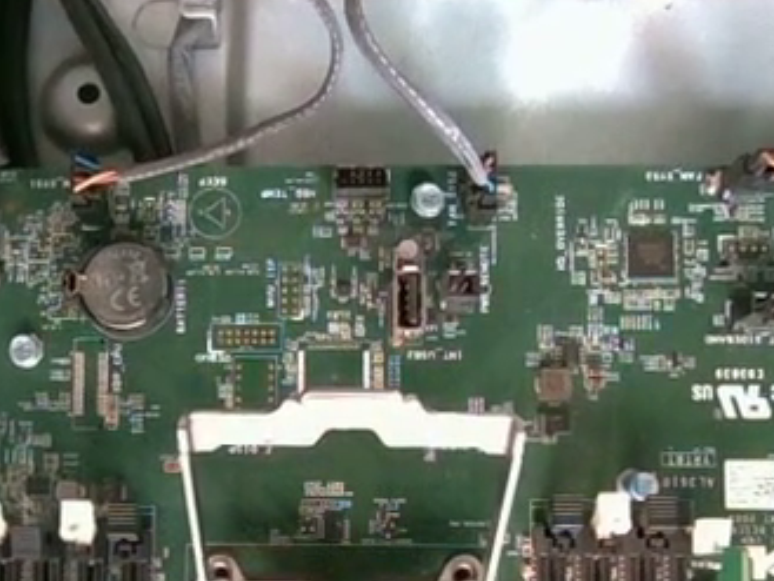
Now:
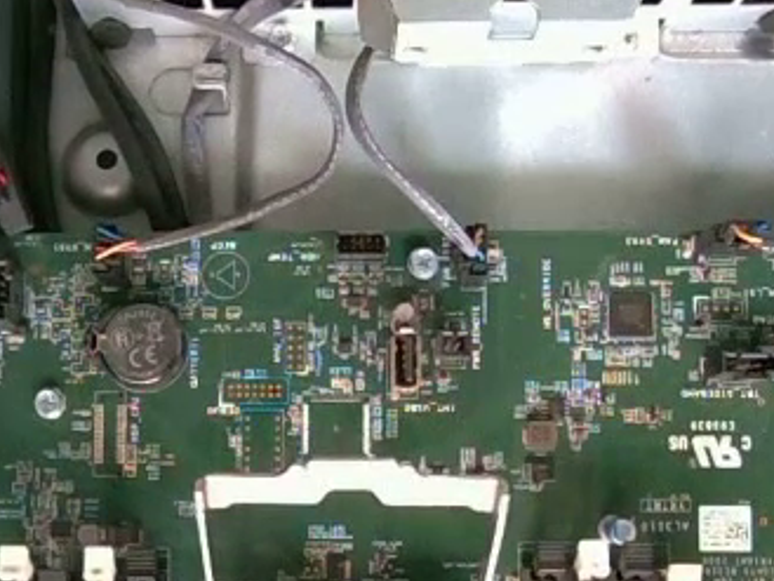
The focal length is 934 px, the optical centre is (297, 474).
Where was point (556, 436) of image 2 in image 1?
[571, 385]
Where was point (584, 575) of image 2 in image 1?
[603, 531]
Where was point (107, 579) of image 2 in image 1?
[85, 537]
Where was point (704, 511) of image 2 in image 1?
[730, 466]
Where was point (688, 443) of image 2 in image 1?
[712, 392]
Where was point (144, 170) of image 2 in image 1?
[127, 101]
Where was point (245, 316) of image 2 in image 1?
[236, 257]
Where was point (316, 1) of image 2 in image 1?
out of view
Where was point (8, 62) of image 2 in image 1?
out of view
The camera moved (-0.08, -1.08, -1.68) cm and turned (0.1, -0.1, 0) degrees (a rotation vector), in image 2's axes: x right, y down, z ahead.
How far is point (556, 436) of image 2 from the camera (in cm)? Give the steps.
In image 1: (571, 385)
Lens distortion: small
Without the rotation = (571, 385) rotated by (-0.1, 0.1, 0) degrees = (573, 387)
Disparity in y = 387 - 436 = -49 px
Pixels from centre = 387 - 474 = -87 px
Depth = (focal length * move down - pixels from centre * move ahead) / disparity = (934 * (-1.08) - (-87) * (-1.68)) / (-49) = (-1008.72 - 146.16) / (-49) = -1154.88 / (-49) = 23.6 cm
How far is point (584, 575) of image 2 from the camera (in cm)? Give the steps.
In image 1: (603, 531)
Lens distortion: small
Without the rotation = (603, 531) rotated by (-0.1, 0.1, 0) degrees = (605, 533)
Disparity in y = 533 - 575 = -42 px
Pixels from centre = 533 - 474 = 59 px
Depth = (focal length * move down - pixels from centre * move ahead) / disparity = (934 * (-1.08) - 59 * (-1.68)) / (-42) = (-1008.72 - (-99.12)) / (-42) = -909.6 / (-42) = 21.7 cm
